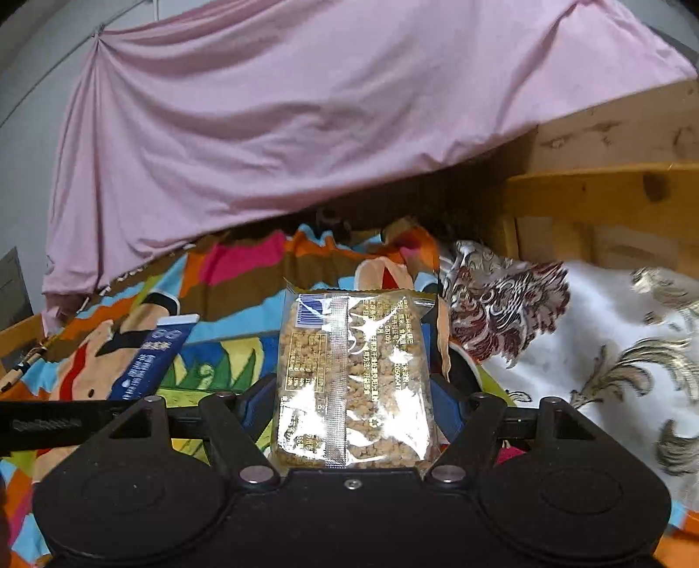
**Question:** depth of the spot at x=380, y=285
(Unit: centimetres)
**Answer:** 39.8 centimetres

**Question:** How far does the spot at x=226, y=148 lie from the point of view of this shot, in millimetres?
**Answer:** 509 millimetres

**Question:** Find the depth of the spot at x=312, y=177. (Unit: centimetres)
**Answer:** 46.6 centimetres

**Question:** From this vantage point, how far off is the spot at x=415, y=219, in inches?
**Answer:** 17.9 inches

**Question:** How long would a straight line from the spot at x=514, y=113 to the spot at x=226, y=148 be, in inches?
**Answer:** 18.6 inches

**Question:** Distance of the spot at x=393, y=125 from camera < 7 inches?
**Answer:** no

